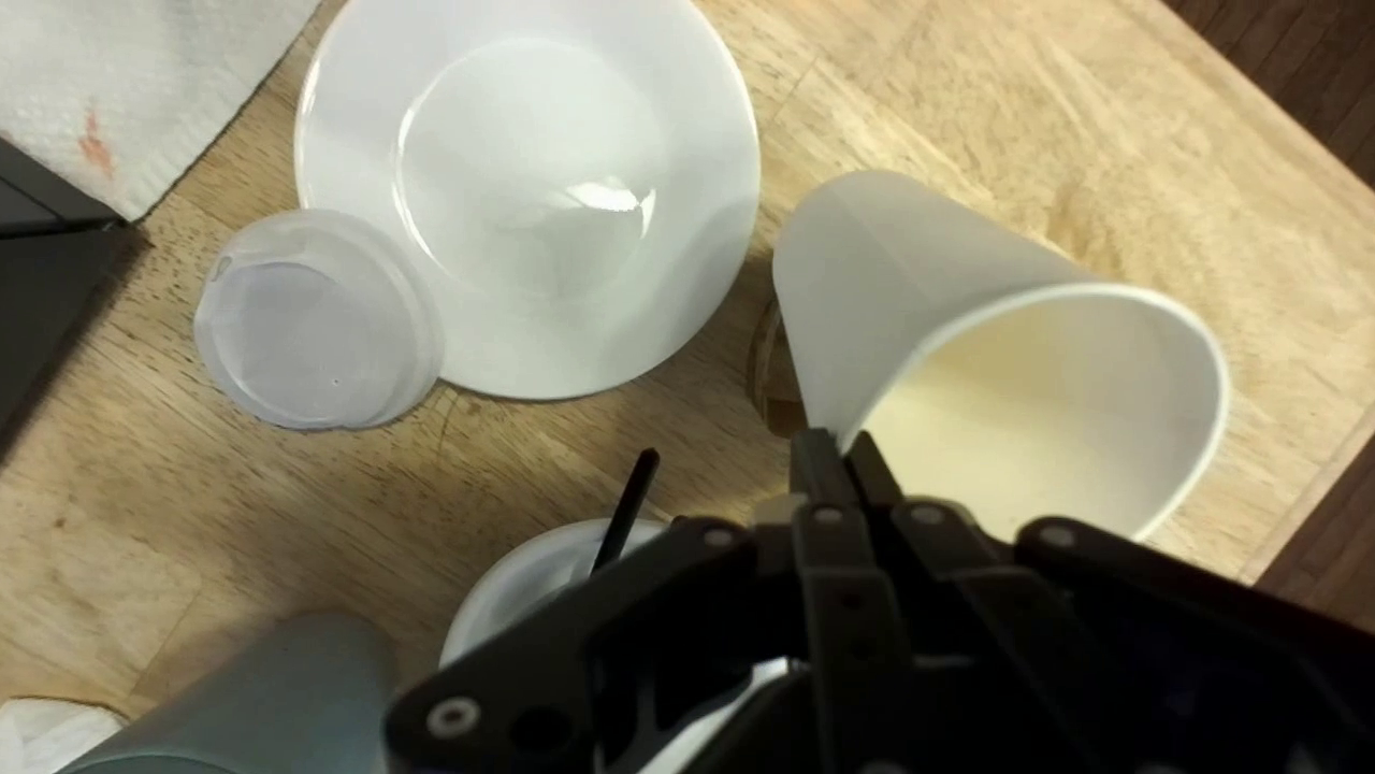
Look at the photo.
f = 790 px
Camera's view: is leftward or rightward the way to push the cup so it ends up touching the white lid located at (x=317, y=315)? leftward
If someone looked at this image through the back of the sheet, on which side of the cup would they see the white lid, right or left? right
